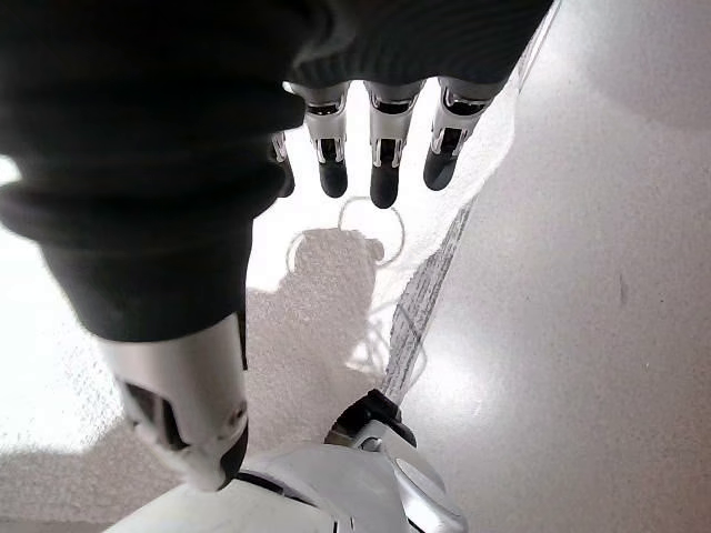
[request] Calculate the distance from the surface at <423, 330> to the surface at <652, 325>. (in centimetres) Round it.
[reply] 35cm.
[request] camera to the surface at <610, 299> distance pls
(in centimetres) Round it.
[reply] 55cm.
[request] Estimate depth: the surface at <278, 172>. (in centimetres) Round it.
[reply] 6cm.
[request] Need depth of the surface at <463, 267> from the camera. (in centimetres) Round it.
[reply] 54cm.
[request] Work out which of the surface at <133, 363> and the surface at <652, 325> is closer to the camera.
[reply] The surface at <133, 363>.
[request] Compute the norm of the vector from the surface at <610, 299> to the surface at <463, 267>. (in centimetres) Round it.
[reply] 23cm.
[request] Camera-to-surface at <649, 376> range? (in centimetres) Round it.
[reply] 55cm.
